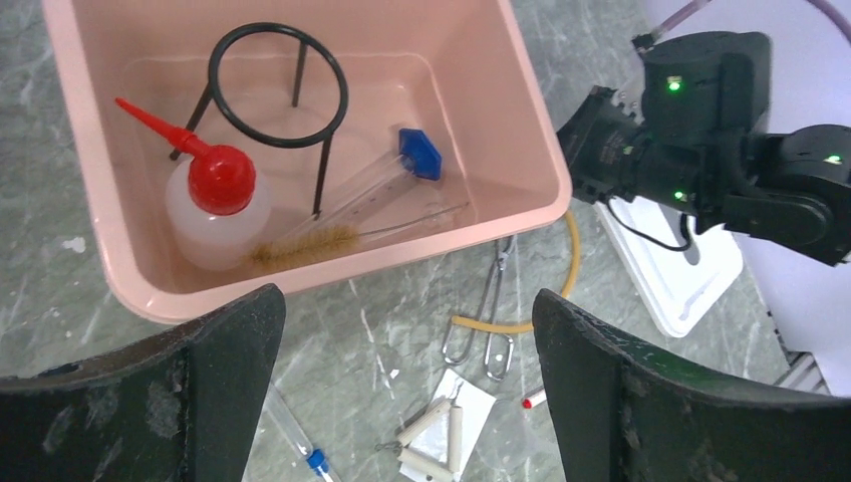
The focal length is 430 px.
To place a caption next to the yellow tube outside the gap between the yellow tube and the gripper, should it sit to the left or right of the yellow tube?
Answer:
right
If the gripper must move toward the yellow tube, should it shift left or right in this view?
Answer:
right
